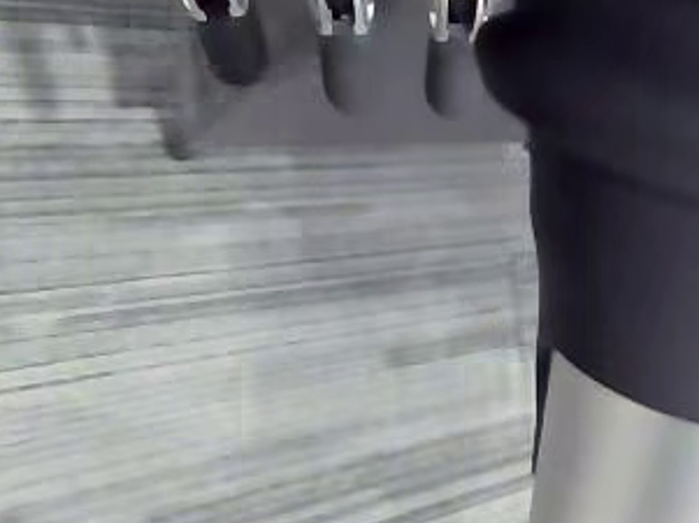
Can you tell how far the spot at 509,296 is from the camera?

approx. 77.1 centimeters

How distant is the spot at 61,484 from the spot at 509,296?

approx. 44.3 centimeters

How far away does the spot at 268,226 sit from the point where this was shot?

approx. 65.9 centimeters

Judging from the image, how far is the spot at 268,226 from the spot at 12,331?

approx. 20.4 centimeters

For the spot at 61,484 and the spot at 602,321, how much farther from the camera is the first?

approx. 53.7 centimeters

